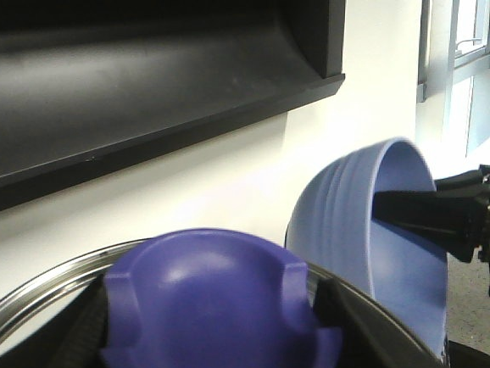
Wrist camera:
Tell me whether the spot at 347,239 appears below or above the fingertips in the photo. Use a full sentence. The spot at 347,239 appears above the fingertips in the photo.
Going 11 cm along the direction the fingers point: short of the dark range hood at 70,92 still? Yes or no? yes
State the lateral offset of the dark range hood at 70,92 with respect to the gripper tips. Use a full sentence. The left/right displacement of the dark range hood at 70,92 relative to the tool tip is 0.098 m to the left.
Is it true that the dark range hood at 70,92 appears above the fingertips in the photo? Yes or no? Yes.
